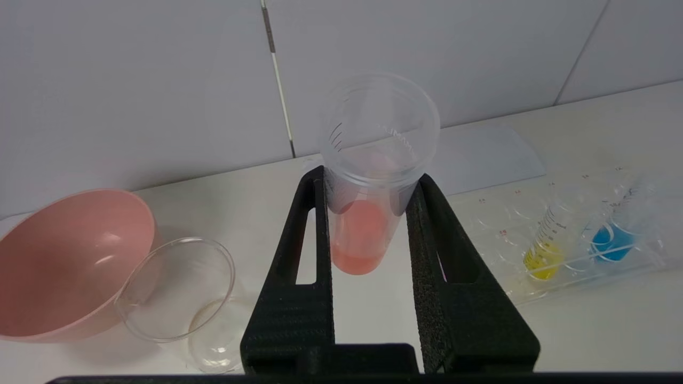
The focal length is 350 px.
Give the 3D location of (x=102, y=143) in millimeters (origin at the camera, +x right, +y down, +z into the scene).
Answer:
(-267, -52, 387)

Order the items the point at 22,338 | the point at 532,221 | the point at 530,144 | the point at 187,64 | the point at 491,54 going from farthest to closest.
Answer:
the point at 530,144
the point at 491,54
the point at 532,221
the point at 187,64
the point at 22,338

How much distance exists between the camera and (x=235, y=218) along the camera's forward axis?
16.27 inches

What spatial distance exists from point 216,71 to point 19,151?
0.770 feet

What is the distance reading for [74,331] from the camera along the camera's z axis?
0.889 ft

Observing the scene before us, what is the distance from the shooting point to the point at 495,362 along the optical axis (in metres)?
0.064

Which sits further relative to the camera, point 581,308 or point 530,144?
point 530,144

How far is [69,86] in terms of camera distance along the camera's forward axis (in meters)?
0.333

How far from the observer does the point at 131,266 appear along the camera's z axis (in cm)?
37.0

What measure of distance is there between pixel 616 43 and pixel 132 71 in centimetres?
59.4

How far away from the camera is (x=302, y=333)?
6.9 centimetres

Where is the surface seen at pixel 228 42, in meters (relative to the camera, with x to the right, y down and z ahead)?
(-0.109, -0.145, 0.340)

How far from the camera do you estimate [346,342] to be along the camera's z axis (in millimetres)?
316

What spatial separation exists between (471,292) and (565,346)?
31.0 centimetres

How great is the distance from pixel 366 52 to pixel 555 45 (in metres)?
0.254

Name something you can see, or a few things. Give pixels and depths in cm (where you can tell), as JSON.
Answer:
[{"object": "pink bowl", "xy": [58, 261], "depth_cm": 35.3}, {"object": "red tube", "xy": [368, 181]}]

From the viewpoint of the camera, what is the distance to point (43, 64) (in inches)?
12.36

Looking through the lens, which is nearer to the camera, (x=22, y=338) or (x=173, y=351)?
(x=22, y=338)
